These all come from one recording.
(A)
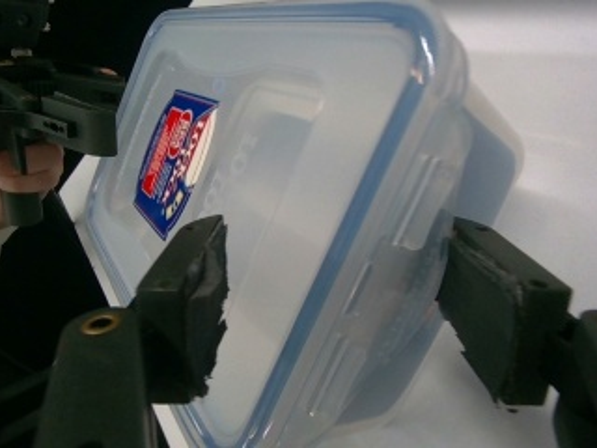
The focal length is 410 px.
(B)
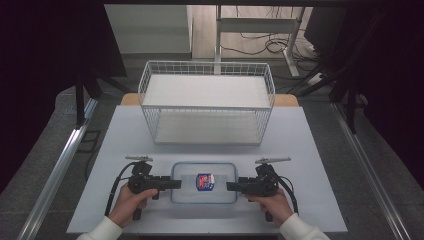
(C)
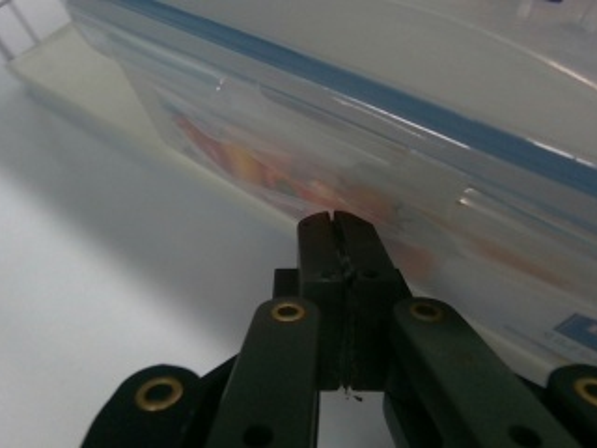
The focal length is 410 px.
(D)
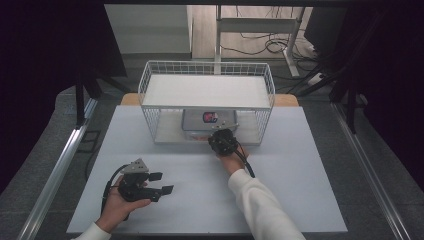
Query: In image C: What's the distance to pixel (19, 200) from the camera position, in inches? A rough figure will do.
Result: about 7 in
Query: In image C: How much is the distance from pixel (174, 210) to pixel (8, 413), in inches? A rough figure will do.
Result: about 3 in
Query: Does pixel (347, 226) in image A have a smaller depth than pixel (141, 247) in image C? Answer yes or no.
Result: yes
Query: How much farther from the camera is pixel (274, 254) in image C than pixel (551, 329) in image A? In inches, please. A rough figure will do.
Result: 3 in
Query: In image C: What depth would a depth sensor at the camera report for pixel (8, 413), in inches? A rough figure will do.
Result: about 5 in
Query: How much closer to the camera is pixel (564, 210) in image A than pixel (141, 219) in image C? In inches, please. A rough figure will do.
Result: 1 in
